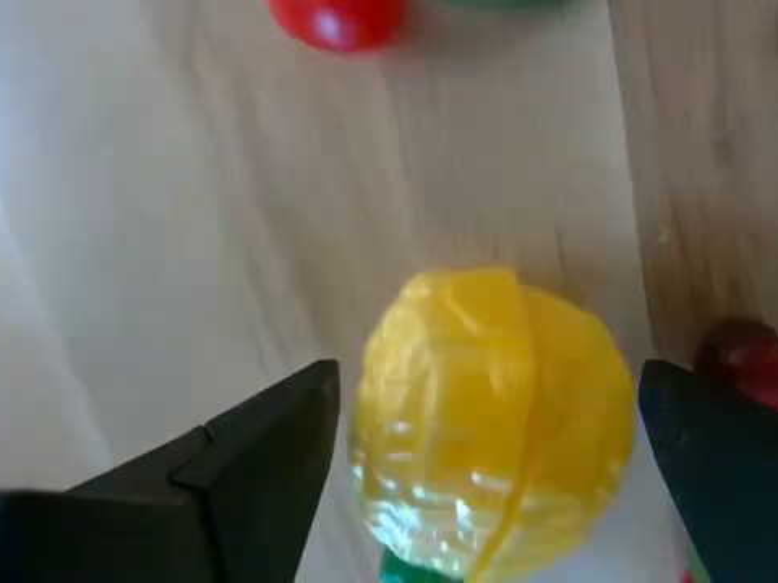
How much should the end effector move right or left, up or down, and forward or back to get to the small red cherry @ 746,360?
Right 1.7 in, up 0.4 in and back 0.4 in
